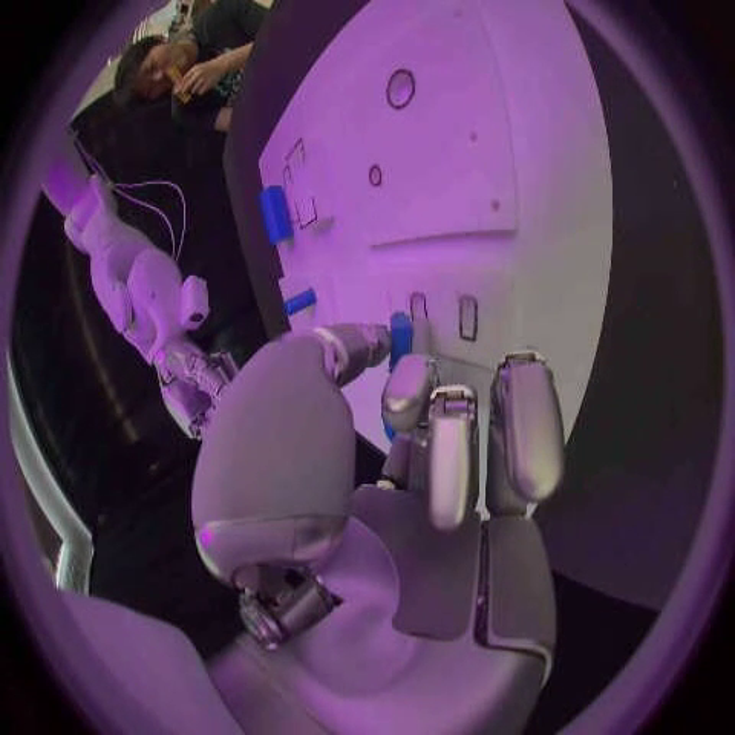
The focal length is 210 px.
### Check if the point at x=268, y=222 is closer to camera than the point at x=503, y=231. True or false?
False.

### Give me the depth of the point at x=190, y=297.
193 millimeters.

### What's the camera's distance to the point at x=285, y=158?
171 millimeters.

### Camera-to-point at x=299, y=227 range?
197 millimeters.

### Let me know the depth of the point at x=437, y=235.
107 millimeters.

